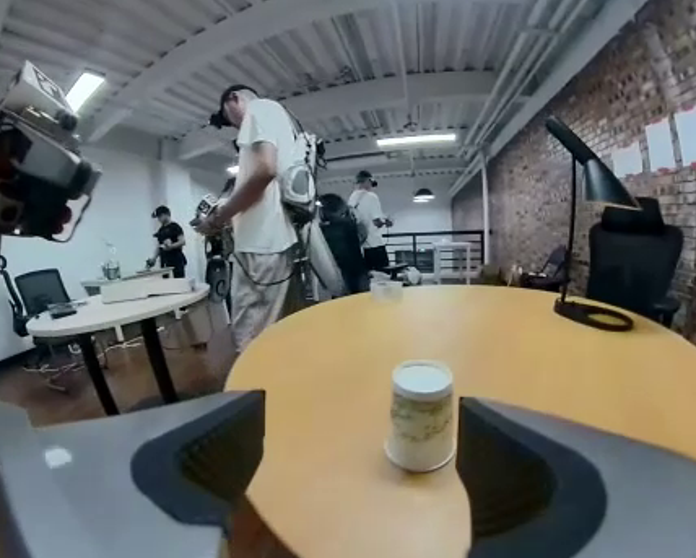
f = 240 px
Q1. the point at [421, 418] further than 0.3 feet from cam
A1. Yep

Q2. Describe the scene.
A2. A gripper reaches over a round, yellowish wooden table in a room with a brick wall and a white corrugated ceiling. A pale cup-like object and a black desk lamp are on the table. Several people wearing caps stand in the background, near another table and some office chairs.

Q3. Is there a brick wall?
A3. Yes, on the right.

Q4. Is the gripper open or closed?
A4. Open

